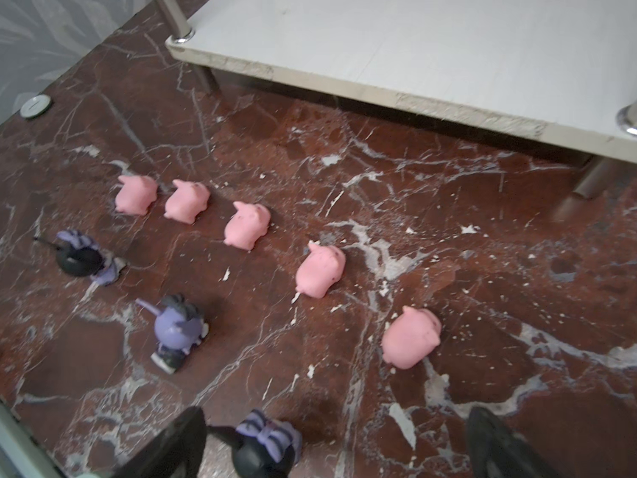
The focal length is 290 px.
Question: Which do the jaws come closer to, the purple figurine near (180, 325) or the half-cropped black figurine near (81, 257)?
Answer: the purple figurine

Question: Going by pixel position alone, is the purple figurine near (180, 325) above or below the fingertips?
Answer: above

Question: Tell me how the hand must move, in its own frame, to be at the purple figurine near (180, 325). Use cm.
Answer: left by 11.6 cm, then down by 5.1 cm, then forward by 10.7 cm

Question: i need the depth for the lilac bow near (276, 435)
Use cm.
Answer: 15.8 cm

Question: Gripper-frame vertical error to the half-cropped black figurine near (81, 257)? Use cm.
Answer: down by 2.6 cm

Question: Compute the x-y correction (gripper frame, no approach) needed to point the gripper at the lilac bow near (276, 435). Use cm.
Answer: left by 3.2 cm, then down by 6.5 cm

